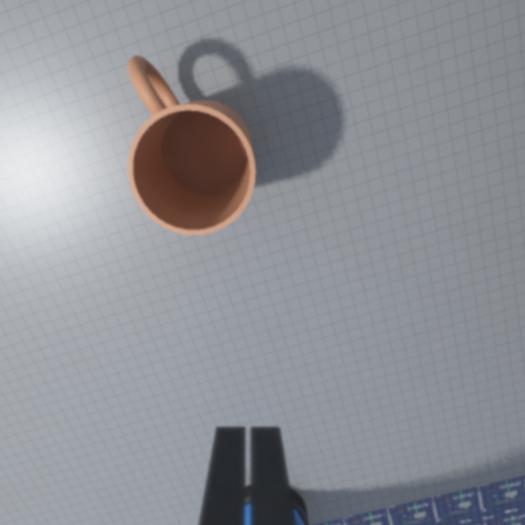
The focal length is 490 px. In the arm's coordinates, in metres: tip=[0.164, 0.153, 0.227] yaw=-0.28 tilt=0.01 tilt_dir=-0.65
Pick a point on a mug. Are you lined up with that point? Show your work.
Mug: pixel (188, 158)
Spot straight below the gripper: (245, 181)
Gap right in the picture ≈ -0.045 m
Gap up in the picture ≈ 0.018 m
Picture right, in the arm's axes = (cos(yaw), sin(yaw)) = (cos(-0.28), sin(-0.28)) = (0.961, -0.276)
Picture up, in the arm's axes = (-sin(yaw), cos(yaw)) = (0.276, 0.961)
Move = gap right × picture right + gap up × picture up = -0.045 × (0.961, -0.276) + 0.018 × (0.276, 0.961) = (-0.038, 0.030) m
Target = tip + move = (0.164, 0.153) + (-0.038, 0.030) = (0.126, 0.183) m
Distance to move = √((-0.038)² + 0.030²) = 0.048 m
Lined up (within 0.02 m)? 0.048 ≥ 0.02, so no
